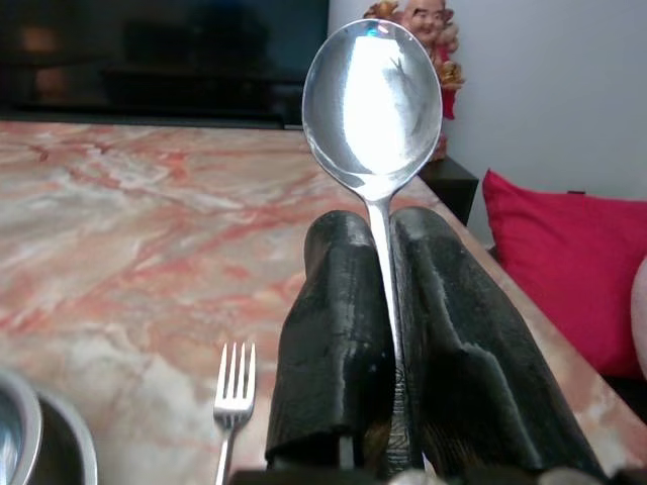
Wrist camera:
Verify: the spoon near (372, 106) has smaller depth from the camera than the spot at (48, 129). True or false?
True.
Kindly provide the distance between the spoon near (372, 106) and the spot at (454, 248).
5.8 centimeters.
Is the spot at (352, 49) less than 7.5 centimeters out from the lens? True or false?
False.
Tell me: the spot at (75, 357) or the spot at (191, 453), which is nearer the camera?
The spot at (191, 453).
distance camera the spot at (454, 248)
7.8 centimeters.
